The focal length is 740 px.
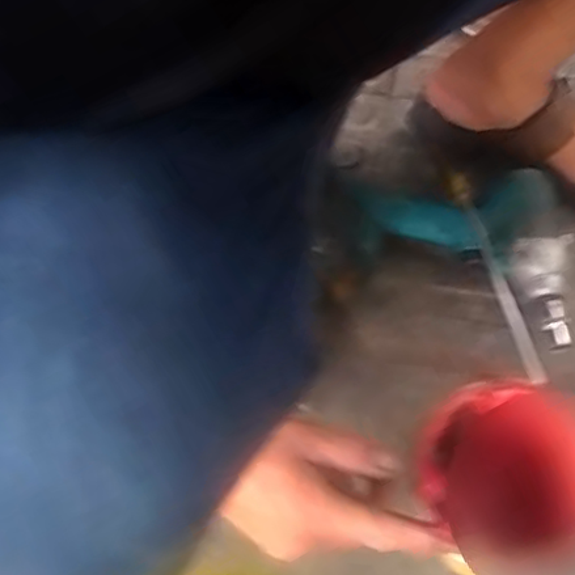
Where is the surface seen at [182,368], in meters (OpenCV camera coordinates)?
(-0.034, 0.026, 0.250)

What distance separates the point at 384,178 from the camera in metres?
0.730

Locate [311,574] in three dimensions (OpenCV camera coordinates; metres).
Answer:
(0.018, 0.201, 0.535)

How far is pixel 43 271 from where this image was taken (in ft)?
0.846

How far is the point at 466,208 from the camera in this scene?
628 mm

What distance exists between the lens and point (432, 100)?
693 millimetres

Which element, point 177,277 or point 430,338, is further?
point 430,338

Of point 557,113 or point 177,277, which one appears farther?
point 557,113

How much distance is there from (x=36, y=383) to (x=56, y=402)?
1.0 centimetres

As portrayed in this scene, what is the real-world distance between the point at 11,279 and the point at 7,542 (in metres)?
0.084

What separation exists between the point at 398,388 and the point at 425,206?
0.523ft

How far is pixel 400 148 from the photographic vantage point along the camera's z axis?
28.67 inches

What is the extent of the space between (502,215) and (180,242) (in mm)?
410

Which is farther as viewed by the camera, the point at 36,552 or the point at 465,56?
the point at 465,56

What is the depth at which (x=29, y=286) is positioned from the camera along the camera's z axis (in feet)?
0.840

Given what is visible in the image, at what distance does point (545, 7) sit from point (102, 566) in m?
0.533

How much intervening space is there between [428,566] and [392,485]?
0.099m

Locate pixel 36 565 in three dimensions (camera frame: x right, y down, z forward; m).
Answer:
(-0.078, 0.086, 0.245)

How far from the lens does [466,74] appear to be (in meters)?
0.652

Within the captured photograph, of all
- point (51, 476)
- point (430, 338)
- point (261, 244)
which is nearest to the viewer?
point (51, 476)

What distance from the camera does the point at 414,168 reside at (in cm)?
72.4

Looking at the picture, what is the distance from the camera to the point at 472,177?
63.3 cm

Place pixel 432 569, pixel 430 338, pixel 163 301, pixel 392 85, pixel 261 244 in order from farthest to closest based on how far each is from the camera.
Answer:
1. pixel 392 85
2. pixel 430 338
3. pixel 432 569
4. pixel 261 244
5. pixel 163 301
